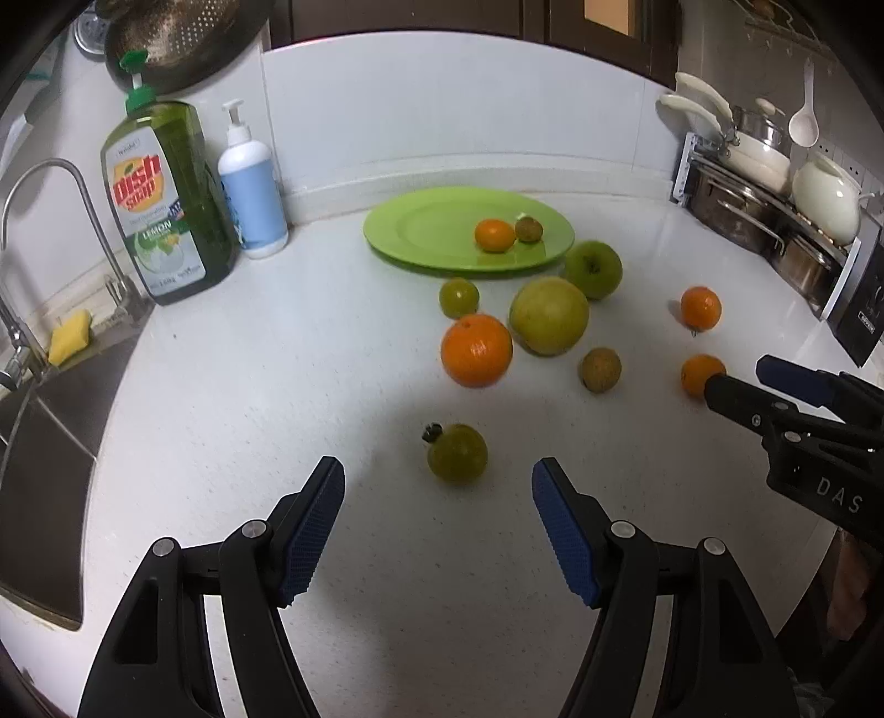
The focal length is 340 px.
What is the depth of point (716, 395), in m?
0.118
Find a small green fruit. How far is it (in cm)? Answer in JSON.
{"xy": [594, 268], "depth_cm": 23.5}
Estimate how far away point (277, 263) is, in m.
0.317
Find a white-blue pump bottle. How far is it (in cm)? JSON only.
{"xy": [247, 163], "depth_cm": 24.5}
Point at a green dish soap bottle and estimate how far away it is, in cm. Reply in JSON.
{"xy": [179, 248], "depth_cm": 24.5}
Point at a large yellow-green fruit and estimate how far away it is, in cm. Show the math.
Position in the image: (547, 312)
Edges: (518, 292), (579, 338)
Apparent span = √((579 − 518)² + (338 − 292)²) = 76 px
Real span ≈ 4.6 cm
Distance = focal length × real span ÷ apparent span = 340 × 4.6 ÷ 76 = 20.6 cm
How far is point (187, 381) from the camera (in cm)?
20.8
